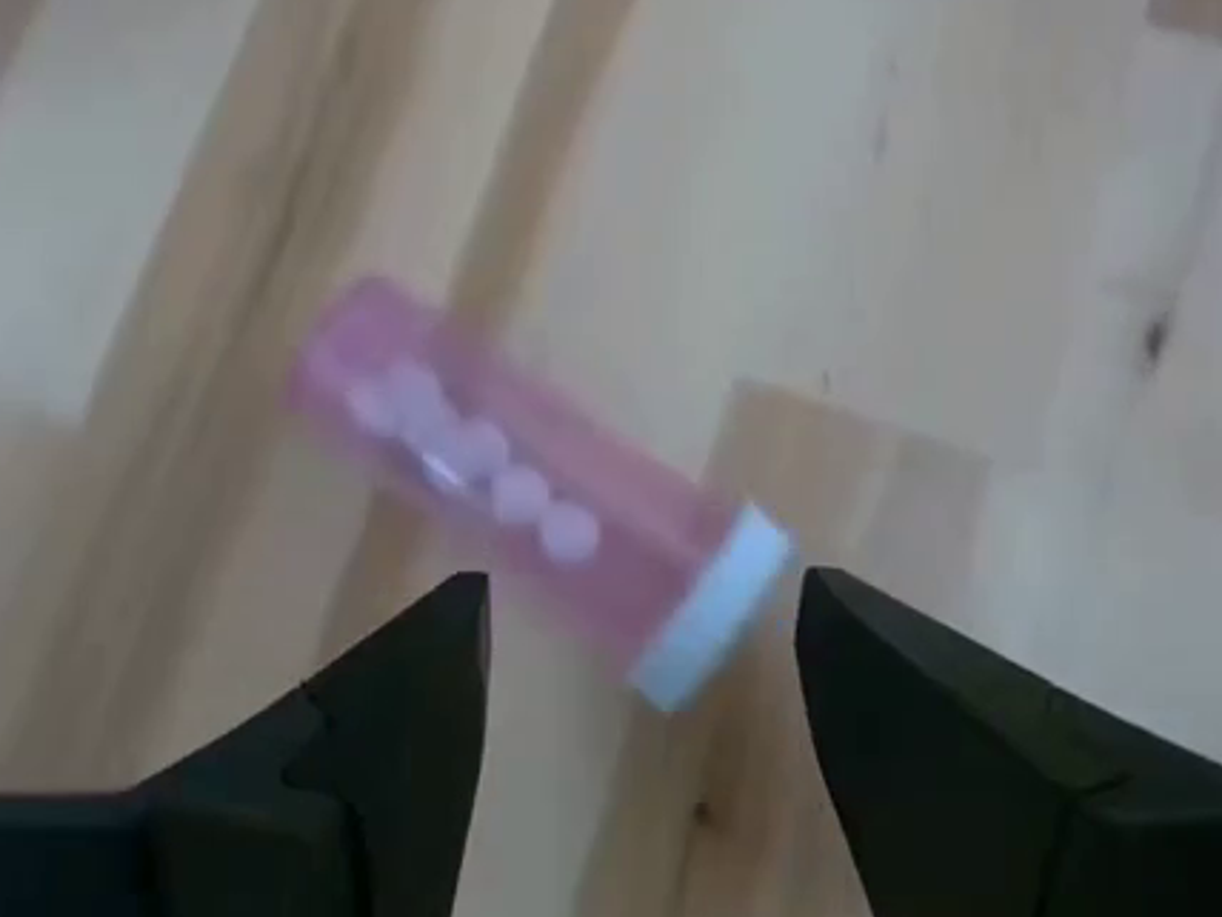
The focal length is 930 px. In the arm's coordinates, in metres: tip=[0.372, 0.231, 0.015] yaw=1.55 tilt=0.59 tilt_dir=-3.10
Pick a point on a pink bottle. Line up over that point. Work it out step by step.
Pink bottle: pixel (532, 527)
Where the gripper would land: (651, 610)
Error right in the image ≈ -0.014 m
Error up in the image ≈ 0.012 m
Image right, in the arm's axes = (cos(yaw), sin(yaw)) = (cos(1.55), sin(1.55)) = (0.021, 1.000)
Image up, in the arm's axes = (-sin(yaw), cos(yaw)) = (-1.000, 0.021)
Move = error right × image right + error up × image up = -0.014 × (0.021, 1.000) + 0.012 × (-1.000, 0.021) = (-0.012, -0.014) m
Target = tip + move = (0.372, 0.231) + (-0.012, -0.014) = (0.360, 0.217) m
Distance to move = √((-0.012)² + (-0.014)²) = 0.018 m
Lined up before moving (within 0.02 m)? 0.018 < 0.02, so yes
